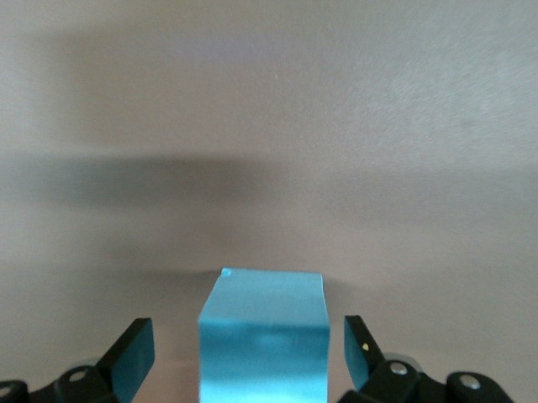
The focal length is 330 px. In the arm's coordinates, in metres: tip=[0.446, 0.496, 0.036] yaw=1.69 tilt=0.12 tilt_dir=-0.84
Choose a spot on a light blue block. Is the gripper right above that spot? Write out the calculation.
Light blue block: pixel (261, 336)
Spot straight below the gripper: (249, 321)
Gap right in the image ~ 0.009 m
Gap up in the image ~ 0.005 m, after correcting for the viewing angle (in raw pixels, the point is below the landing spot)
Image right, in the arm's axes = (cos(yaw), sin(yaw)) = (cos(1.69), sin(1.69)) = (-0.119, 0.993)
Image up, in the arm's axes = (-sin(yaw), cos(yaw)) = (-0.993, -0.119)
Move = gap right * image right + gap up * image up = 0.009 * (-0.119, 0.993) + 0.005 * (-0.993, -0.119) = (-0.006, 0.008) m
Goal = tip + move = (0.446, 0.496) + (-0.006, 0.008) = (0.440, 0.504) m
Distance to move = sqrt((-0.006)**2 + 0.008**2) = 0.010 m
Lined up (within 0.02 m)? 0.010 < 0.02, so yes
